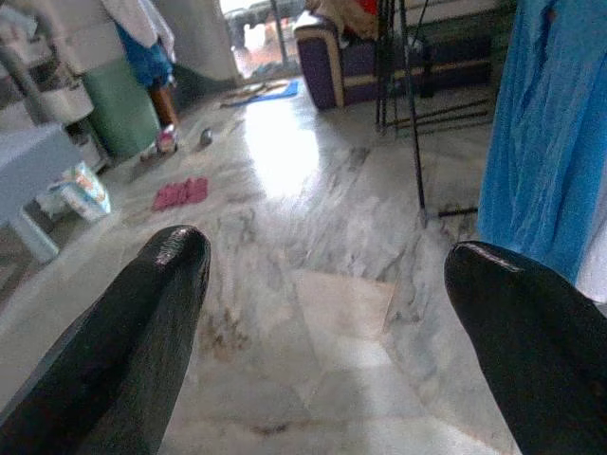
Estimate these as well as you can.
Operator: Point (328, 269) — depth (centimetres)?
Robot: It's about 119.7 centimetres away.
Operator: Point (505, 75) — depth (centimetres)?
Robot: It's about 77.4 centimetres away.
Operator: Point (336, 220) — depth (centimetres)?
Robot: It's about 138.8 centimetres away.
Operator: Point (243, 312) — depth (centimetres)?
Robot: It's about 112.0 centimetres away.
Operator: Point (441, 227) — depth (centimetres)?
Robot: It's about 125.9 centimetres away.
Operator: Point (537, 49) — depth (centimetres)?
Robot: It's about 69.4 centimetres away.
